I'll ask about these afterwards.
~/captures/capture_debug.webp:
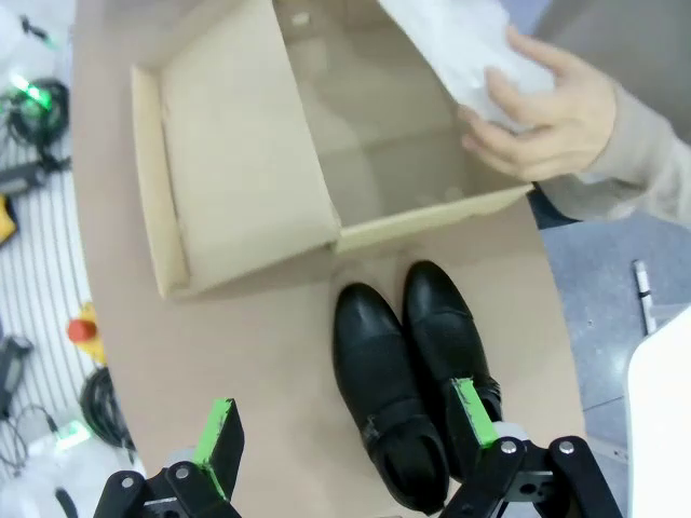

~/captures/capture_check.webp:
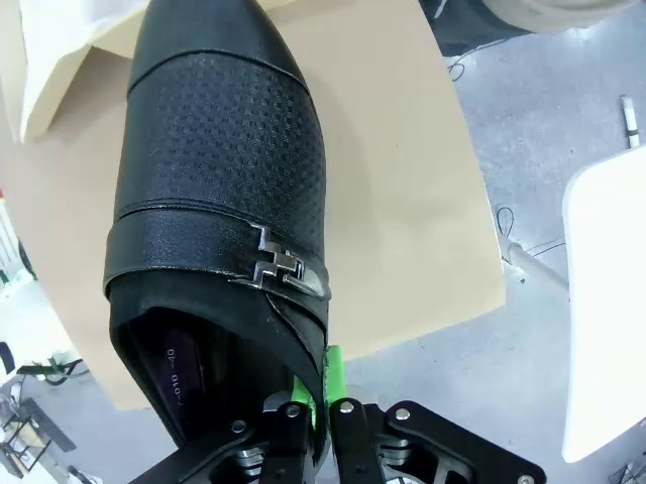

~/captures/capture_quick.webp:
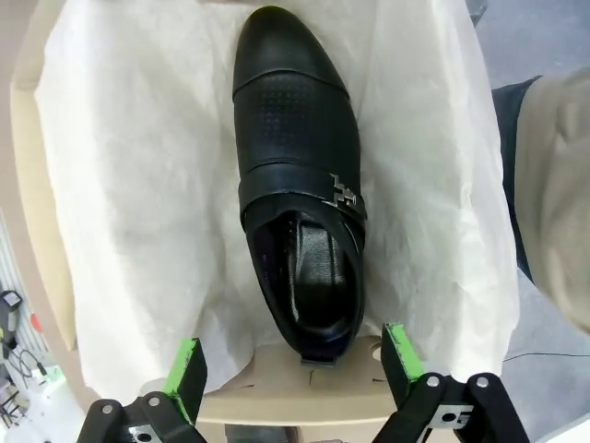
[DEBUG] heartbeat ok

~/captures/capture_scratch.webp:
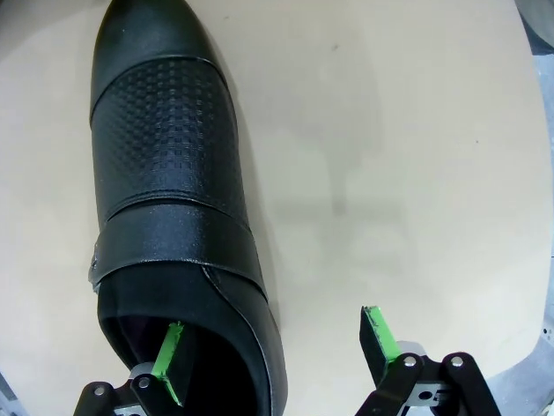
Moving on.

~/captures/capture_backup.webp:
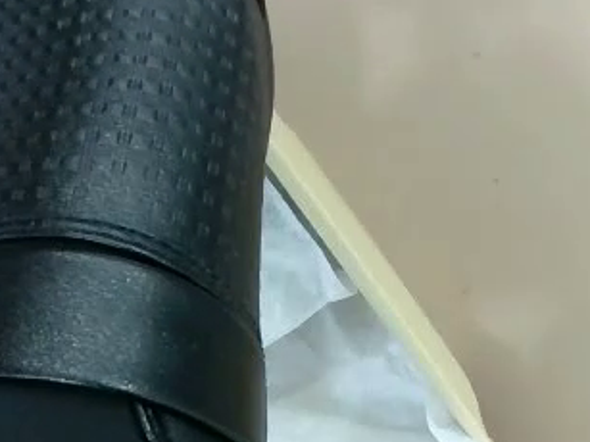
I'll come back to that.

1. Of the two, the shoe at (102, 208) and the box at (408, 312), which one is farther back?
the box
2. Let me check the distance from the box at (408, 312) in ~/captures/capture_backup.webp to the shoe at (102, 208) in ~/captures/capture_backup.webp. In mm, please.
209 mm
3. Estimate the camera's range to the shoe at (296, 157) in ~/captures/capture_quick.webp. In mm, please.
197 mm
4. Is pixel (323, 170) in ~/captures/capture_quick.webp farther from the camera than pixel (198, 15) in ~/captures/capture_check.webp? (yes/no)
yes
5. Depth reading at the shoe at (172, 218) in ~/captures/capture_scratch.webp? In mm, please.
110 mm
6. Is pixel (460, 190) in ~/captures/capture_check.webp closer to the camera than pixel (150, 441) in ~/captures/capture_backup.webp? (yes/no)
no
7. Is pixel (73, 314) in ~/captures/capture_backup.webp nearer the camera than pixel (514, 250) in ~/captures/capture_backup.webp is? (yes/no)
yes
